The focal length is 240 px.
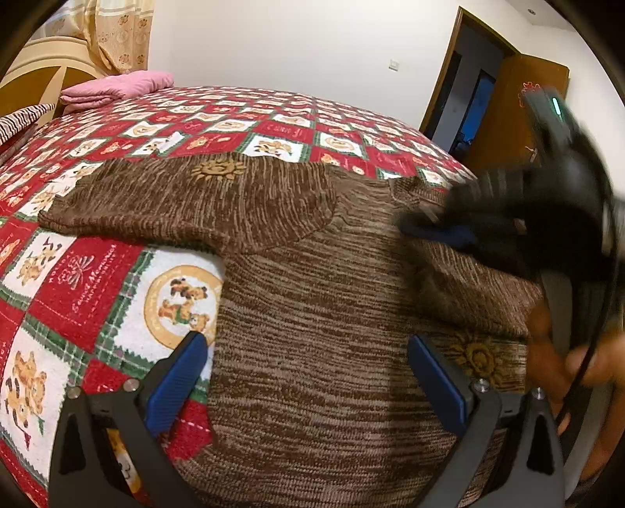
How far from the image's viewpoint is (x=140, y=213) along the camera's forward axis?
0.483 feet

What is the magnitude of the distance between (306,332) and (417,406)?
0.071m

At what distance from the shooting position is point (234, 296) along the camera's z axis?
0.397ft

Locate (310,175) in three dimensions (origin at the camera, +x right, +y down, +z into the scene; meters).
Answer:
(0.006, -0.099, 0.247)

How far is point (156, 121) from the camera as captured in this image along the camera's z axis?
361mm

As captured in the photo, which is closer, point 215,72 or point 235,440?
point 235,440

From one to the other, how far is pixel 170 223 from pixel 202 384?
0.102 meters

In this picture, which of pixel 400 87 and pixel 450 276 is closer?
pixel 450 276

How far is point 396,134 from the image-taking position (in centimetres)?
62.3

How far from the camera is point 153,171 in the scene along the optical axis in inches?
7.78

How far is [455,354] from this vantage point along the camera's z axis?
4.85 inches

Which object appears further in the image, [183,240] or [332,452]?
[183,240]

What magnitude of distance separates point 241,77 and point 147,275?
6.790 feet

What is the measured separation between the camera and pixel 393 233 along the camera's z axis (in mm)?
202

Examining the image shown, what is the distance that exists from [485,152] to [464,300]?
2.735m

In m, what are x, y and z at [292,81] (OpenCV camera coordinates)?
(-0.105, -1.513, 1.523)

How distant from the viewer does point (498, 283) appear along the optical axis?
178mm
